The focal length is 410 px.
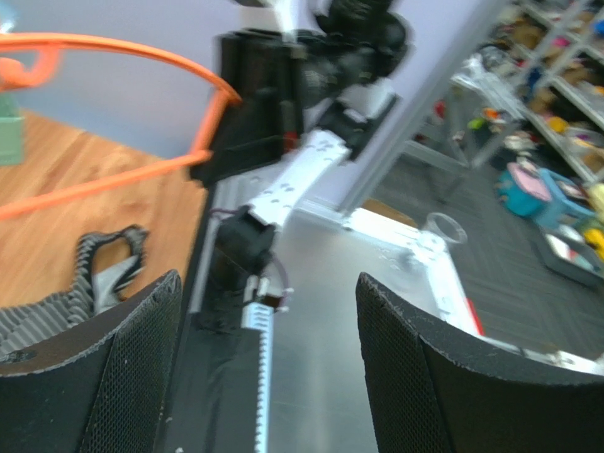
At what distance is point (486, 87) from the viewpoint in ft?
8.810

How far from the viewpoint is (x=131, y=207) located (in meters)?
0.691

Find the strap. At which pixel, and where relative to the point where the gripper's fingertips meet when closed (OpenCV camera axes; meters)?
(107, 264), offset (-0.280, 0.037, 0.443)

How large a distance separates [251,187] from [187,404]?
0.495 m

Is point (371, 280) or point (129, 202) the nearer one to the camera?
point (371, 280)

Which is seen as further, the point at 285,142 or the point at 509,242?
the point at 509,242

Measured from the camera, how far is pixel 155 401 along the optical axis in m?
0.111

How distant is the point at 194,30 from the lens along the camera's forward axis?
0.688m

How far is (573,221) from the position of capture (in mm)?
3652

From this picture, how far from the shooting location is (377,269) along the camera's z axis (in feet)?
2.884

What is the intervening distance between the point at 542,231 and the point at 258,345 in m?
3.589

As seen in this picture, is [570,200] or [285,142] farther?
[570,200]

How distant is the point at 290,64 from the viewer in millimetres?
318

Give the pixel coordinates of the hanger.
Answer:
(32, 202)

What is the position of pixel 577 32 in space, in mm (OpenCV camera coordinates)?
(2762, -1958, 4329)

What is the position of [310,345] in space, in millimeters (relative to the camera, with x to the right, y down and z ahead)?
(12, 192, 660)

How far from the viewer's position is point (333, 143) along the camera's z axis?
25.18 inches

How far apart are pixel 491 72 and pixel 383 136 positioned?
8.844 feet

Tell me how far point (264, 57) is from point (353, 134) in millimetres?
357
